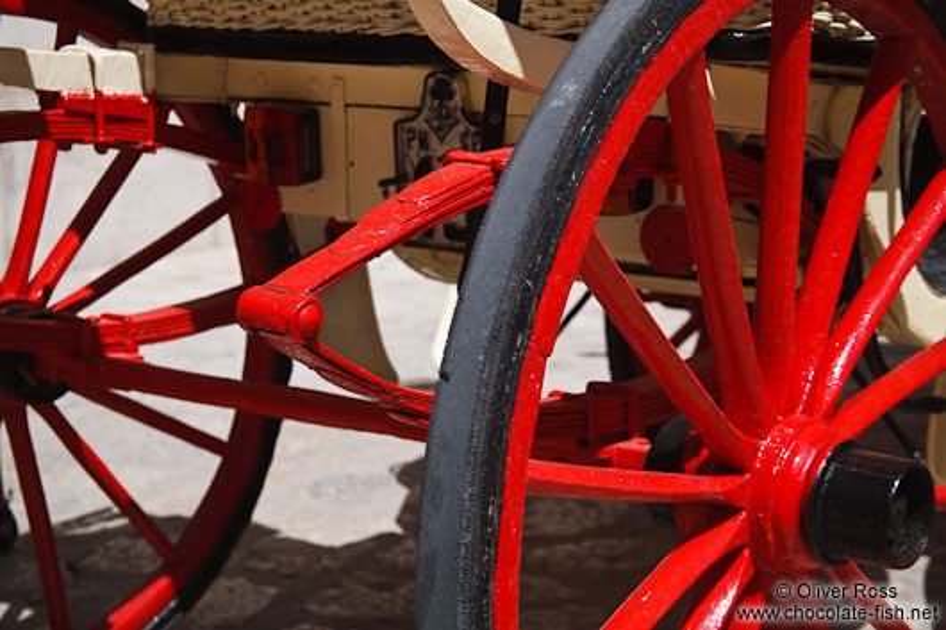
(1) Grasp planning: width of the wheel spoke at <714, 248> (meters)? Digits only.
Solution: 0.03
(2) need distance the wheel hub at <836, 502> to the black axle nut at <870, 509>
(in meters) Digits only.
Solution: 0.03
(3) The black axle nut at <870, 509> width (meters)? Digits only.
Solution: 0.10
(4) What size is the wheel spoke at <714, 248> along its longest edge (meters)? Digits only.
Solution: 0.33
